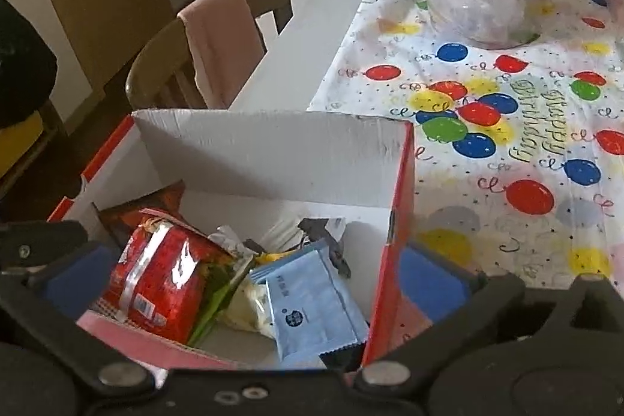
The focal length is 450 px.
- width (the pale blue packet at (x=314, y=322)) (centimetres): 5.0
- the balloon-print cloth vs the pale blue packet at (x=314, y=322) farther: balloon-print cloth
